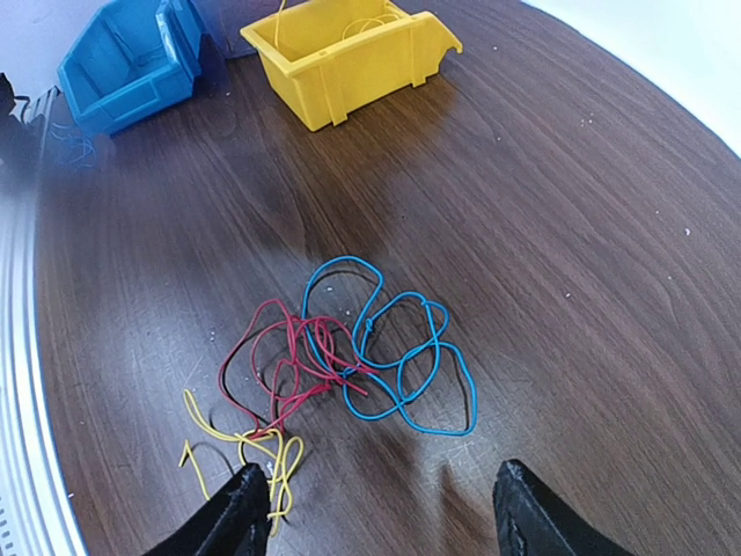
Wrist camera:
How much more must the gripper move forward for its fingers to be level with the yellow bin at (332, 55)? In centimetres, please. 25.6 cm.
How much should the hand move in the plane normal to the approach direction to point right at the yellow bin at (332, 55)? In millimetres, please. You'd move 36 mm to the left and 135 mm up.
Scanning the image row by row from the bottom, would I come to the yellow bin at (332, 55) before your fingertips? No.
